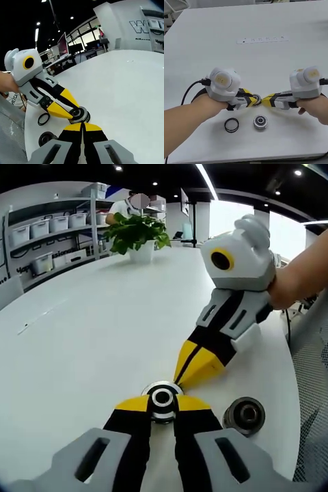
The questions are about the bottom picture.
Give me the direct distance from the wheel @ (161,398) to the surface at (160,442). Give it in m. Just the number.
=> 0.045
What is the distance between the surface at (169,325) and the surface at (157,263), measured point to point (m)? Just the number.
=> 0.554
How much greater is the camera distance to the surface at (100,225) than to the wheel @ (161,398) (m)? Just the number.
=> 1.717
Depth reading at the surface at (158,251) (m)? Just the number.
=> 1.152
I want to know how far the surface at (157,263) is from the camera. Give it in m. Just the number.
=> 0.692
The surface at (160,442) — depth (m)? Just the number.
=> 0.101
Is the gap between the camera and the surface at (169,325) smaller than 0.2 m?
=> Nope
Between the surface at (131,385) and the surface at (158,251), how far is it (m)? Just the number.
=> 1.241
